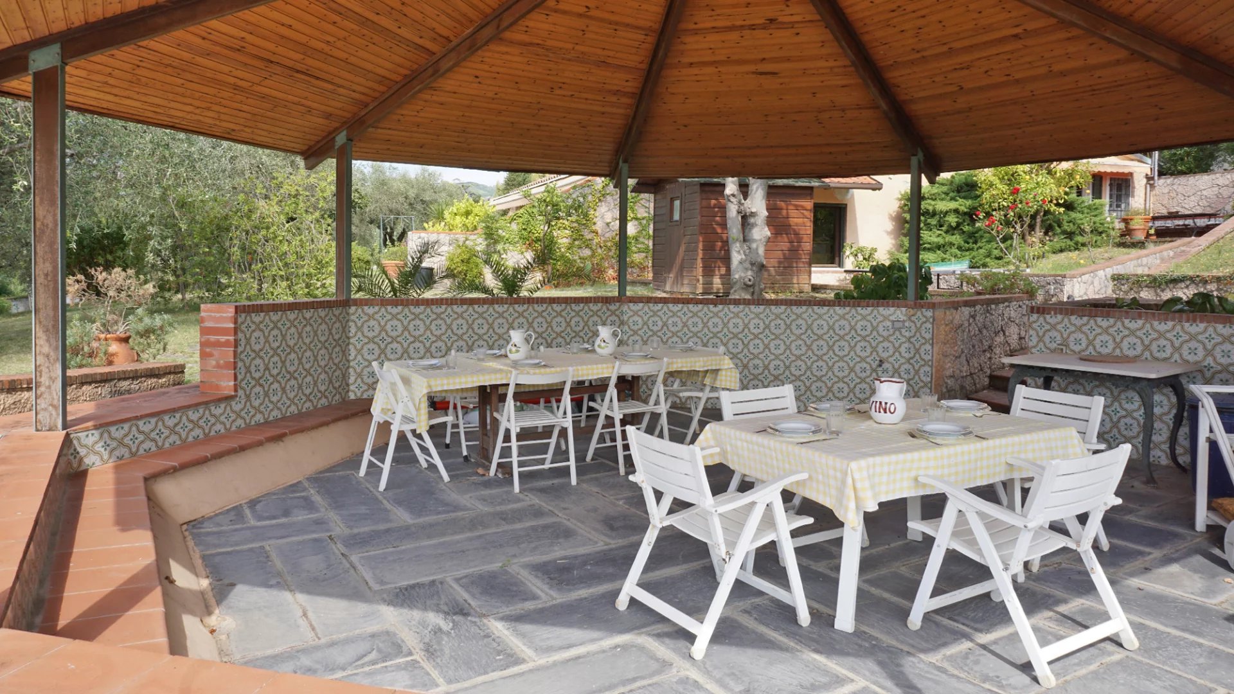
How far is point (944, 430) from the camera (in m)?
3.467
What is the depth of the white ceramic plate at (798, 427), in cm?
347.5
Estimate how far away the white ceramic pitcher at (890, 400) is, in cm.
374.2
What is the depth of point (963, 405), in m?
4.059
